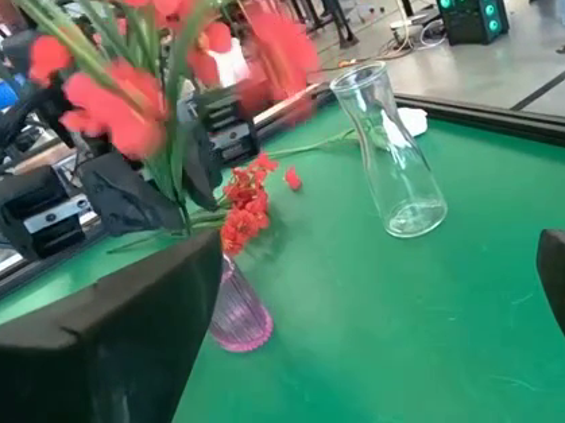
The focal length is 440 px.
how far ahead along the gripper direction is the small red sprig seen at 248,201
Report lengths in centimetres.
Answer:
34.6
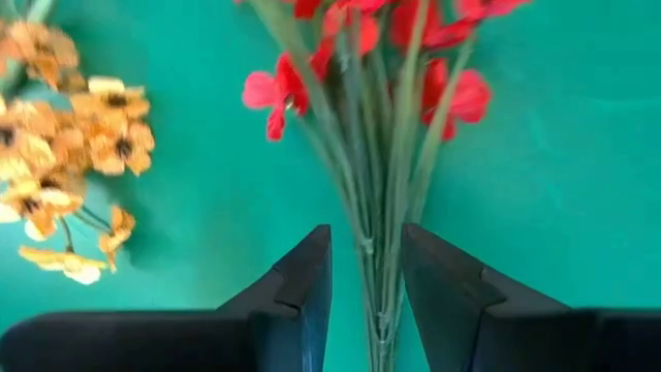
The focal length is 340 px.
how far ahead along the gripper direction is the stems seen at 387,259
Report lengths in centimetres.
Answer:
3.2
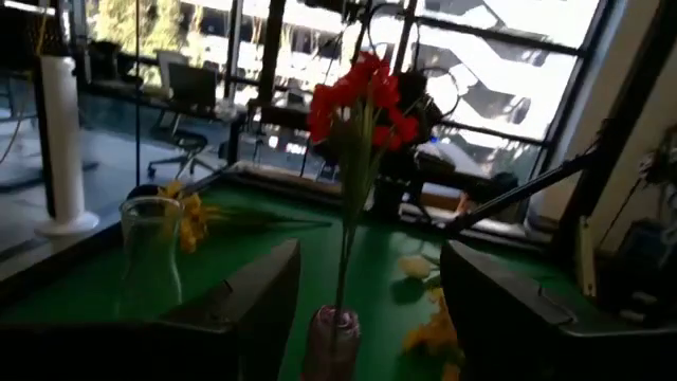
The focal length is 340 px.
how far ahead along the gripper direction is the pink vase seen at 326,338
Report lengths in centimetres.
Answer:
11.3
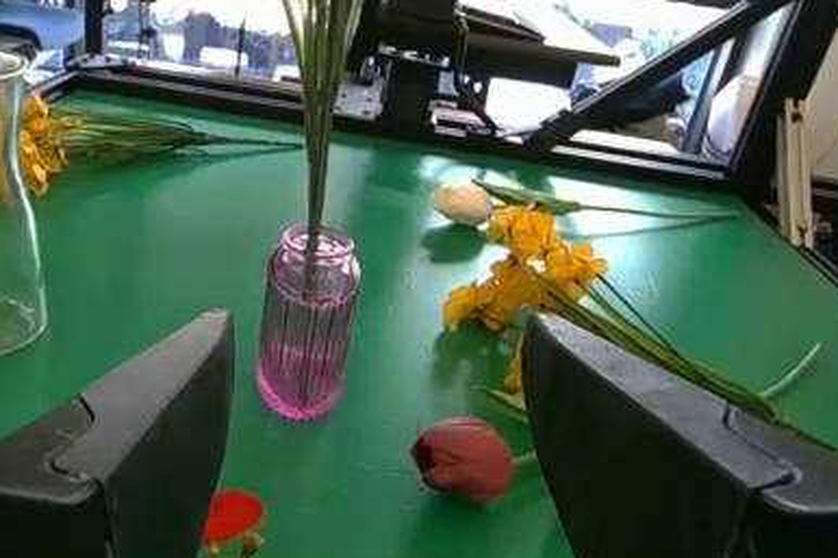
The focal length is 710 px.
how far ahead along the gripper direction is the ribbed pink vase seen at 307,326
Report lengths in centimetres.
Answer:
17.3
